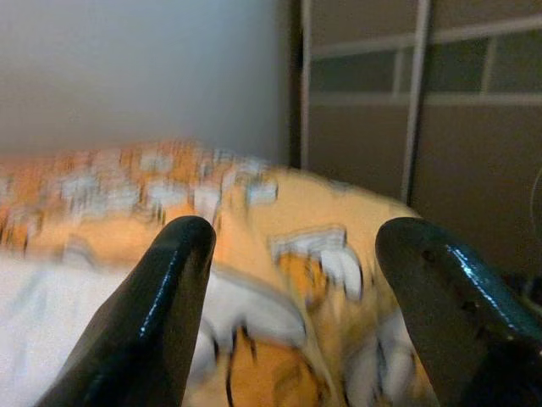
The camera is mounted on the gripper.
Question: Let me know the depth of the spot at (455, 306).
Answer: 6.9 centimeters or so.

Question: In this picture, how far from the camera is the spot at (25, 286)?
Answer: Maybe 53.8 centimeters.

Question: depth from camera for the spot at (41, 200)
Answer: Close to 91.2 centimeters.

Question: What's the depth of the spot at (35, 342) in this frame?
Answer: Somewhere near 43.0 centimeters.

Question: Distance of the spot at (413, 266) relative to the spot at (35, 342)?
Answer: 50.2 centimeters or so.

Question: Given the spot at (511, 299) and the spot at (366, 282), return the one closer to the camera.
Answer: That would be the spot at (511, 299).

